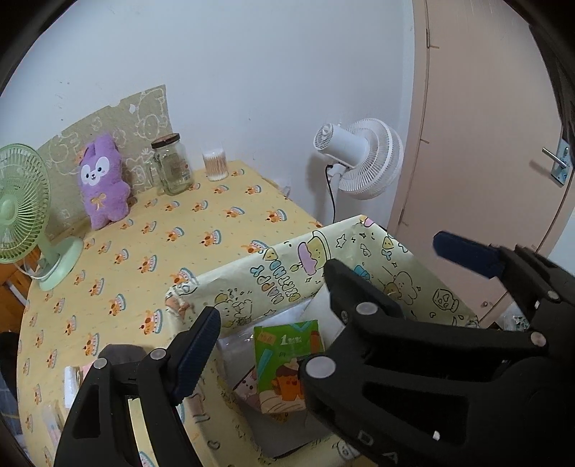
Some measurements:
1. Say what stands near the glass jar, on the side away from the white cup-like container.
A purple plush toy stands on that side of the glass jar.
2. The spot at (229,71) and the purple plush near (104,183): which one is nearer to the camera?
The purple plush near (104,183)
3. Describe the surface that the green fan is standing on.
It is standing on a table with a yellowish covering printed with small repeated pictures.
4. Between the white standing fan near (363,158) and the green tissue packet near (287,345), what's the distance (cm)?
About 62.1 centimeters
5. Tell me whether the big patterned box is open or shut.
The big patterned box is open at the top.
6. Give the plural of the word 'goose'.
The plural of 'goose' is 'geese'.
